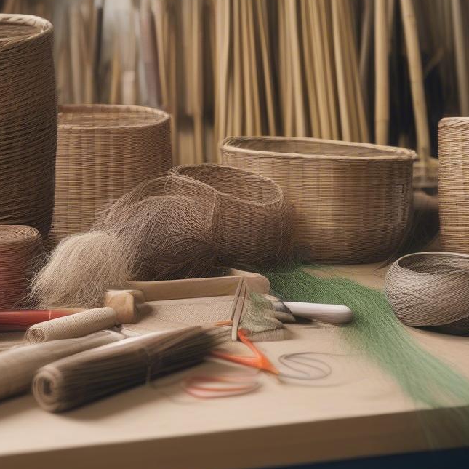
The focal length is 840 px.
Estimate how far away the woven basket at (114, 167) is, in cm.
166.5
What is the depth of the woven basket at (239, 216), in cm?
137.0
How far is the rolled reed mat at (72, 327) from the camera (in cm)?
99.7
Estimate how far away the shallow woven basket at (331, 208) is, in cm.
149.7
